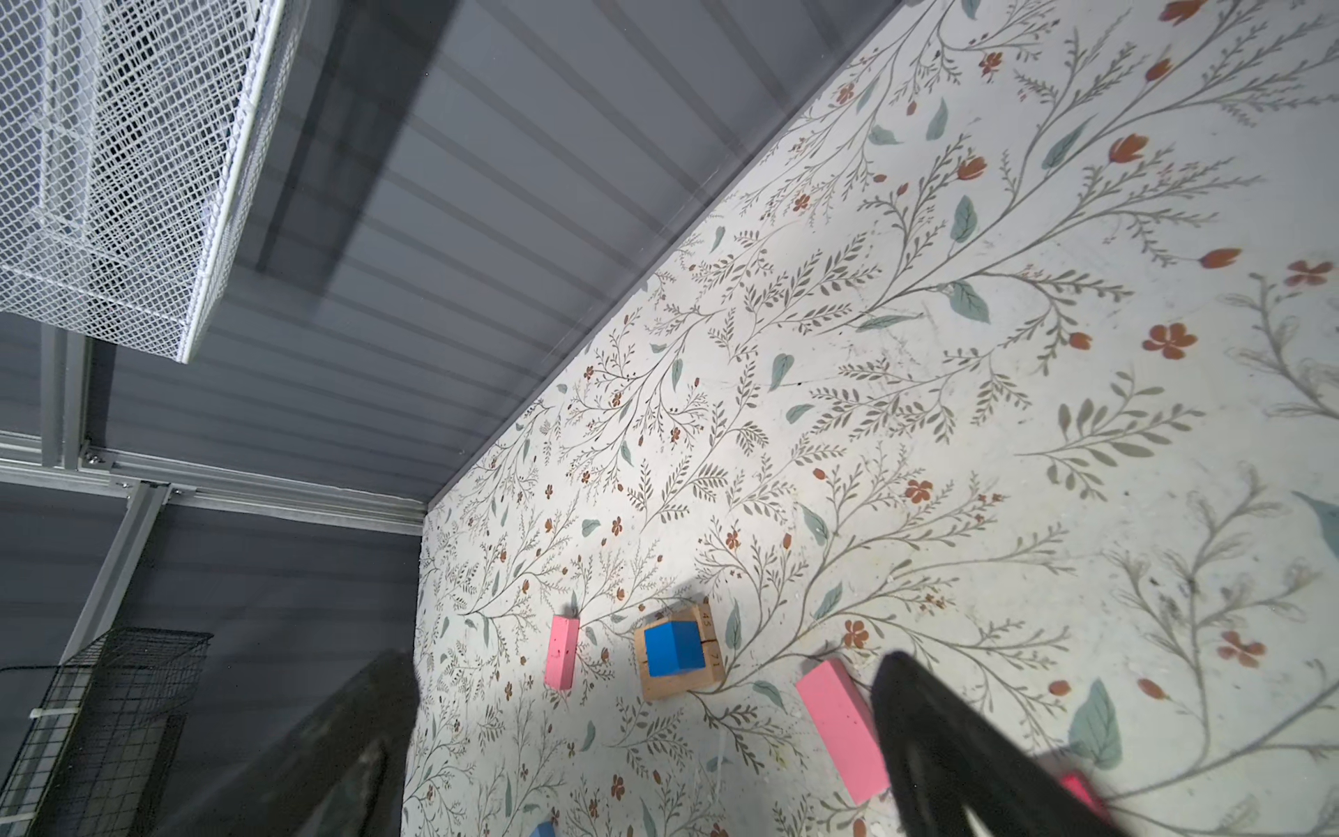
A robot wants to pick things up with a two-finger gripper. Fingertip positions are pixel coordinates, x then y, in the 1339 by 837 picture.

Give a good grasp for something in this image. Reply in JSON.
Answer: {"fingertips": [[664, 586], [693, 714]]}

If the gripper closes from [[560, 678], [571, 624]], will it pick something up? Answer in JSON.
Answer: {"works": false, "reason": "too_narrow"}

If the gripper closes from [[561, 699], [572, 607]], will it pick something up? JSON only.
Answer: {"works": true}

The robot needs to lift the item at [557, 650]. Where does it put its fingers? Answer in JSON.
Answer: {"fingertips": [[559, 702], [572, 603]]}

